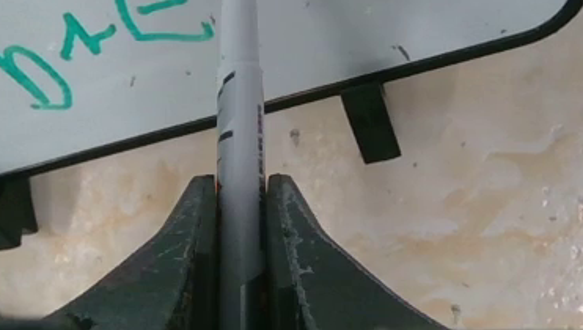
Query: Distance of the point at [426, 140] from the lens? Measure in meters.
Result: about 0.246 m
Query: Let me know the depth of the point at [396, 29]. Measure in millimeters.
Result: about 215 mm
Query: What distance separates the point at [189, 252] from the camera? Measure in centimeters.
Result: about 9.5 cm
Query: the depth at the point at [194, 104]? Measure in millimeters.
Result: about 238 mm
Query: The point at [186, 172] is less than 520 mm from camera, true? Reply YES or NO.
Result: YES
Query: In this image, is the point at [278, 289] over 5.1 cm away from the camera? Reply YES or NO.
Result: YES
